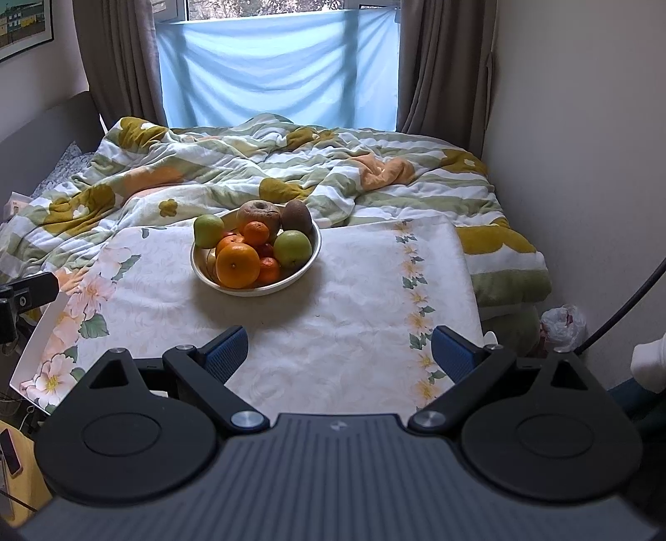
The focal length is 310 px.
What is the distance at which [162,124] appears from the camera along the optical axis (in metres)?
1.365

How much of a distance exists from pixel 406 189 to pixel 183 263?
0.726 m

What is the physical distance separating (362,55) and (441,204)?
95.0 cm

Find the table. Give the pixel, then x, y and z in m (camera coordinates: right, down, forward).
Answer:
(354, 299), at (0.023, 0.058, 0.407)

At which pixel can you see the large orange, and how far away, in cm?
(238, 265), 36.3 cm

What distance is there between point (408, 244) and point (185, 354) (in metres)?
0.442

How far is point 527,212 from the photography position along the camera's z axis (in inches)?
37.27

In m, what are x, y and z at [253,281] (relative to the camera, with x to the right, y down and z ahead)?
(-0.103, 0.031, 0.376)

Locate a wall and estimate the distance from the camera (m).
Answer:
[583, 166], 0.618 m

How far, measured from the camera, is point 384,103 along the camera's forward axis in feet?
4.825

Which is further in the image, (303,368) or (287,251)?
(287,251)

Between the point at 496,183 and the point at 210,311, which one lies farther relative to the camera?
the point at 496,183

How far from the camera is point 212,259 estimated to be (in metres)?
0.448

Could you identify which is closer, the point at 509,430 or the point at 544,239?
the point at 509,430

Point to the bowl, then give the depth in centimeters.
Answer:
(310, 258), 42.3 centimeters

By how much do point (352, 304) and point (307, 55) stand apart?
1.397 metres

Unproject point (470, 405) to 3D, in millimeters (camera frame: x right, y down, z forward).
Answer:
(31, 35, 61)

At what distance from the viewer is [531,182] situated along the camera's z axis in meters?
0.905

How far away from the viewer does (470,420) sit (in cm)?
5.3

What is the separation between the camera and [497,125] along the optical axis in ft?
3.673

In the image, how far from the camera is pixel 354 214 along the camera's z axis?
34.23 inches

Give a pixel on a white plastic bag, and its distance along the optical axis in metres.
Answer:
(562, 322), 0.652 metres
